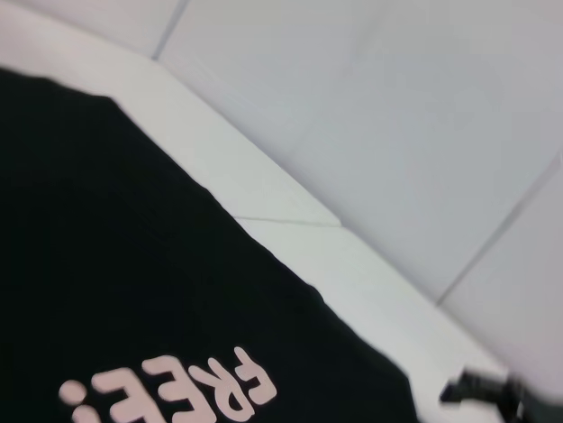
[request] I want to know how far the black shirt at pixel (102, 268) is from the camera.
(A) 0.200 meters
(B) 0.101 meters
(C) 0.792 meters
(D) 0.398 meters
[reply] D
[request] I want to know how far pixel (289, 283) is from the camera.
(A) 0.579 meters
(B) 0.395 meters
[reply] A
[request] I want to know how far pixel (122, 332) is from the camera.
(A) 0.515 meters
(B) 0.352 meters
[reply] B
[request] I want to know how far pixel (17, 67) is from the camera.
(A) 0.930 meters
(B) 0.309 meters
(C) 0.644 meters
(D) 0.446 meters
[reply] C
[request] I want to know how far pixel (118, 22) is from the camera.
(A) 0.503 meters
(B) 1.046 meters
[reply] B
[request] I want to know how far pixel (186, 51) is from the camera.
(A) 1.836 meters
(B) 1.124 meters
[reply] B
